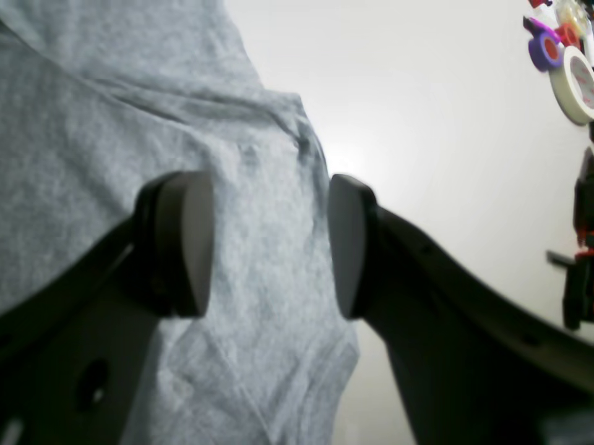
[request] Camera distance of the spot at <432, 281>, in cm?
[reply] About 7 centimetres from the camera.
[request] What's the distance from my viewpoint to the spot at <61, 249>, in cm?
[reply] Looks like 17 centimetres.
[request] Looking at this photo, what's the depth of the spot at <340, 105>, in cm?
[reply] 30 centimetres from the camera.
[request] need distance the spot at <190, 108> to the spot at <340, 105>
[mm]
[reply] Around 138 millimetres, point to point.
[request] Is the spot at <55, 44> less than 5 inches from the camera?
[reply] No.
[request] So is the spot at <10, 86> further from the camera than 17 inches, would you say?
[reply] No.
